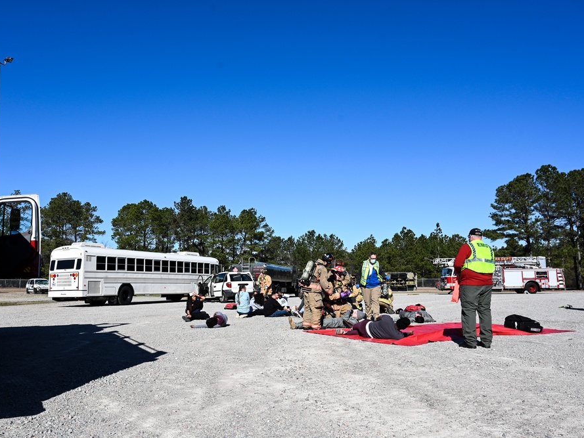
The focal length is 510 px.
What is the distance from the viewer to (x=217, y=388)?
5931mm

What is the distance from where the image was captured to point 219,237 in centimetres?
7230

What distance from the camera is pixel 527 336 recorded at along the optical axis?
10522 millimetres

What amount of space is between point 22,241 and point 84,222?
70876mm

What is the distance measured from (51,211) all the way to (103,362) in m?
72.6

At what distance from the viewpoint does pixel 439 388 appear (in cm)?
586

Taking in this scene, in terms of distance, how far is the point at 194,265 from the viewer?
3058 cm

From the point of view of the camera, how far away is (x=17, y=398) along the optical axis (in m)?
5.46

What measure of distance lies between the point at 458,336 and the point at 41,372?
25.1 ft

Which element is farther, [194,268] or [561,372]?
[194,268]

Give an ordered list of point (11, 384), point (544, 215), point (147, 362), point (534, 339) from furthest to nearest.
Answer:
point (544, 215) → point (534, 339) → point (147, 362) → point (11, 384)

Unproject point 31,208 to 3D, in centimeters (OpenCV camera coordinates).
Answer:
(-475, -19, 914)

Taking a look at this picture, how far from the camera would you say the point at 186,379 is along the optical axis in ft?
21.0

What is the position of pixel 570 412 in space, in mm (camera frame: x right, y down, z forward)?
(2612, 1814, 4852)

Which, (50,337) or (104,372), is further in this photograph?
(50,337)

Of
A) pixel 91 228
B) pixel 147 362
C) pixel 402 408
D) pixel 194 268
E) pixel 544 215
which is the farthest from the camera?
pixel 91 228

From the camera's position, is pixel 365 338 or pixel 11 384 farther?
pixel 365 338

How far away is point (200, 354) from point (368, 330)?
3.56 m

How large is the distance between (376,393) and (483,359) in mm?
2928

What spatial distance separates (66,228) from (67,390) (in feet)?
247

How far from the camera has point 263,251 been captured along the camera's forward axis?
75.3 meters

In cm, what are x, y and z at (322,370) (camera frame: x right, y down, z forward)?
(42, 208, 703)

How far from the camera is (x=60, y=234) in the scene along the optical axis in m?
72.7
